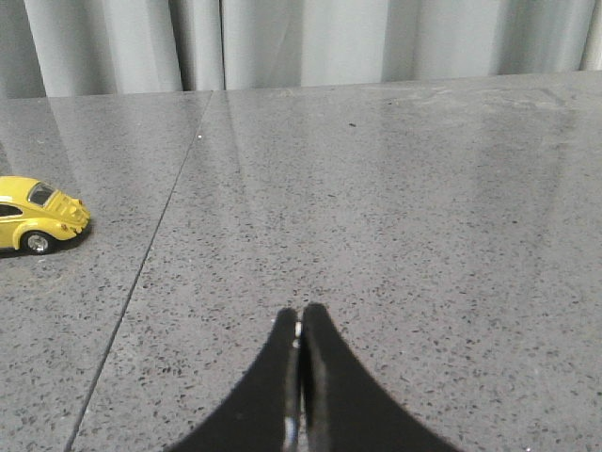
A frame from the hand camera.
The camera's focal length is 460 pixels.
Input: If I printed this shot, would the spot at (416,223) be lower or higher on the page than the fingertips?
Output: Higher.
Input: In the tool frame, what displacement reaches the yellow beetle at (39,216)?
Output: Left: 6.4 inches, then down: 1.2 inches, then forward: 6.7 inches.
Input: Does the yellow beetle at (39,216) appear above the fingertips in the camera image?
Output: Yes.
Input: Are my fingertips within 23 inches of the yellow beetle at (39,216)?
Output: Yes.
